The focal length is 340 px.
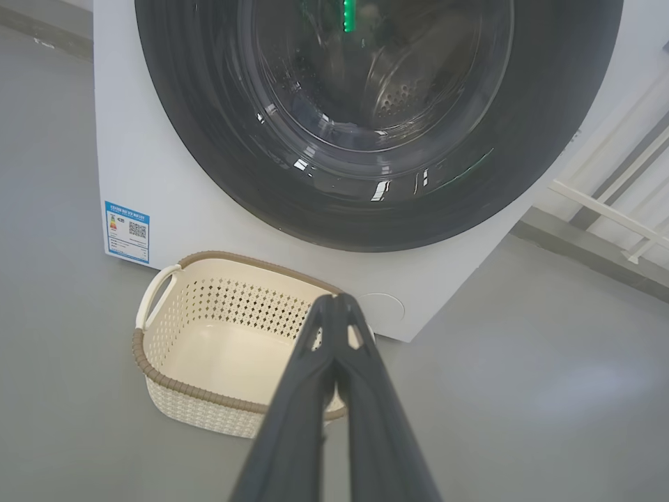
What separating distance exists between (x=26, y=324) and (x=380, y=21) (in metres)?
0.585

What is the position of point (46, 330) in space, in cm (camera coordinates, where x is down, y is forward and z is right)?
(10.7, 45.8, -38.7)

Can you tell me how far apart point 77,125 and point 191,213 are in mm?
474

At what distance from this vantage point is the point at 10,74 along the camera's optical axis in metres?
0.738

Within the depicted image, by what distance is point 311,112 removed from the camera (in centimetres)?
42.3

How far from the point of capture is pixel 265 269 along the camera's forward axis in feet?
1.693

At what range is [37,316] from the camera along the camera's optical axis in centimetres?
46.4

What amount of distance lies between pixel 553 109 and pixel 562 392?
2.249ft

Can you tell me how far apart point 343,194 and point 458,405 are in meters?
0.452

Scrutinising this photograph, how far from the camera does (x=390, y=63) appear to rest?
15.19 inches

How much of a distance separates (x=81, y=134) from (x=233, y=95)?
546 mm

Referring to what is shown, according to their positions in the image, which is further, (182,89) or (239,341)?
(239,341)

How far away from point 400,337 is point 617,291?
1.206 metres

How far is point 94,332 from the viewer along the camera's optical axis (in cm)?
48.1

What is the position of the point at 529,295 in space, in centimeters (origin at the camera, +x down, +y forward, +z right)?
(13.6, 100.6, 59.2)

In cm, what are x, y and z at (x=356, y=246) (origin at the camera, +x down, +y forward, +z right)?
(-0.5, 45.7, 3.1)

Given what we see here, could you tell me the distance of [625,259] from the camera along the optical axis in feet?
4.711

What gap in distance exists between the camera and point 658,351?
106.5 cm

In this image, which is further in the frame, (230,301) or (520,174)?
(230,301)

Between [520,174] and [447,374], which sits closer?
[520,174]

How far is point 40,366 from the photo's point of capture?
1.391 feet
